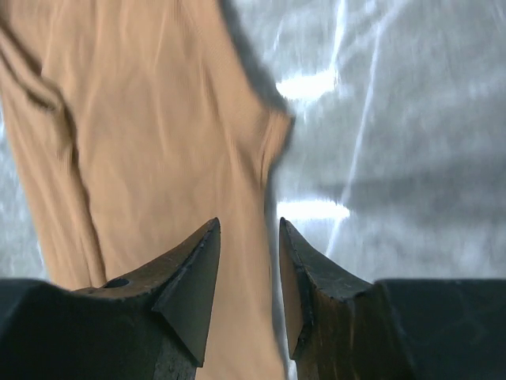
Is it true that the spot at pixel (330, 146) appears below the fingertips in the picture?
no

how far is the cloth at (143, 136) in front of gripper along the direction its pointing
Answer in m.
0.093

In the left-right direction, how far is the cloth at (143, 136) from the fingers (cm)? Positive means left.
8.0

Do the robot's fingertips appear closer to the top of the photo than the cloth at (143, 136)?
no

